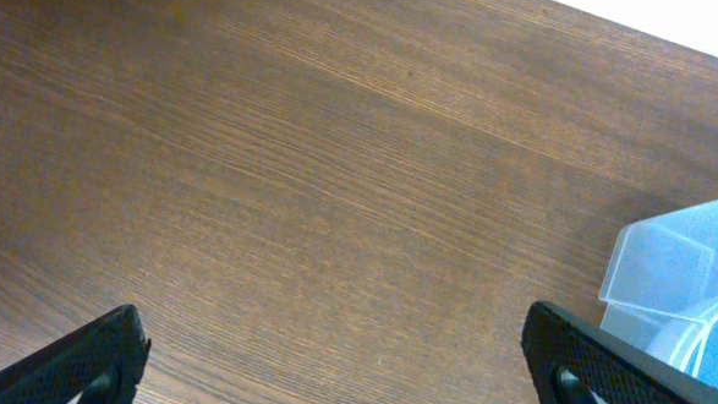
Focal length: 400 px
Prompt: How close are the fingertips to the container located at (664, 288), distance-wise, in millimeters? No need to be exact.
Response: around 333 millimetres

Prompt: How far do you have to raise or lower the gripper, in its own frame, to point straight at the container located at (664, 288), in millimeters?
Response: 135 millimetres down

